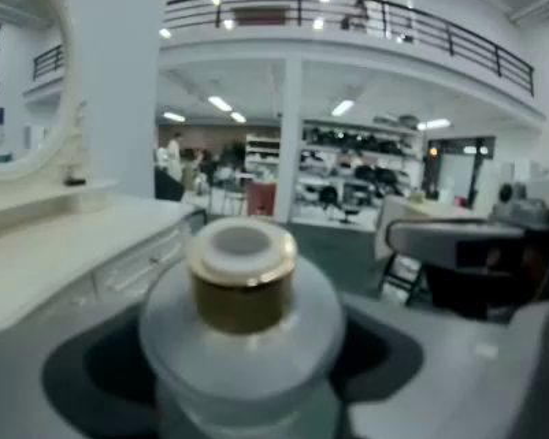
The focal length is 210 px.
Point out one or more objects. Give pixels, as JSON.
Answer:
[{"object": "bottle", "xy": [243, 313]}]

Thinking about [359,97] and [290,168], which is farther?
[359,97]

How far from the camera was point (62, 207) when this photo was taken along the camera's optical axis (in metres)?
0.463

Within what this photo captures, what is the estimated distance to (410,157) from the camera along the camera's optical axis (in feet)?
9.448

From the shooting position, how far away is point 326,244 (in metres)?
2.649

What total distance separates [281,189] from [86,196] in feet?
8.406

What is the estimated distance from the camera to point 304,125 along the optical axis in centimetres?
289.3

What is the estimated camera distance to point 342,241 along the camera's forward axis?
109.77 inches

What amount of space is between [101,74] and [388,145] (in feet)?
11.123

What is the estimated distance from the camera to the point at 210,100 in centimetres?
385.0

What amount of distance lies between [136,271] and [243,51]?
10.230 feet

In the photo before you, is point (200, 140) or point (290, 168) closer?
point (290, 168)

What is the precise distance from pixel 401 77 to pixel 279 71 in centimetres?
197.7

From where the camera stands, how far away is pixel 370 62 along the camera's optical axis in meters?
2.353

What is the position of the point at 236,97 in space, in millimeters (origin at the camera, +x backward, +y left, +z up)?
(-3856, 750, 2584)

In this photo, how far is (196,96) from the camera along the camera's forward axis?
3735 millimetres

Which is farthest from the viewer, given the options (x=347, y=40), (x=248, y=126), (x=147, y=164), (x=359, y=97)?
(x=248, y=126)

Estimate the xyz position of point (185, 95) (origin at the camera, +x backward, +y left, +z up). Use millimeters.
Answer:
(-3686, 1866, 2701)
